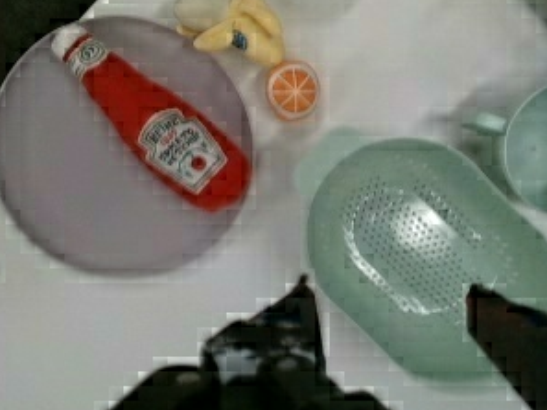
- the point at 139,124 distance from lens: 520 mm
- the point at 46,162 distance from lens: 567 mm
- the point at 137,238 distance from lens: 570 mm
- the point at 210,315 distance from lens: 574 mm
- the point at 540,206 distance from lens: 537 mm
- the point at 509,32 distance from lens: 578 mm
